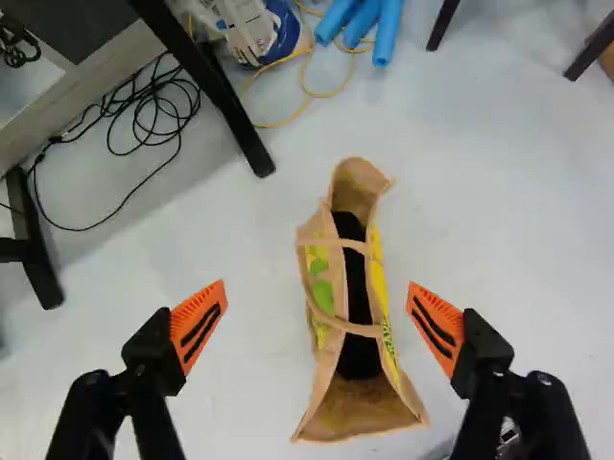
### Quick sanity check: the spot at pixel x=180, y=136 more than 50cm out from the camera?
yes

### At what distance from the camera does the bag at x=361, y=422 appear? (Unit: cm) Round it.
37cm

### Please report the distance between the lens and the spot at pixel x=141, y=134. (Unit: cm) Round it.
82cm

### Estimate the camera's range to the spot at pixel x=75, y=386. (Unit: cm) Round it.
9cm

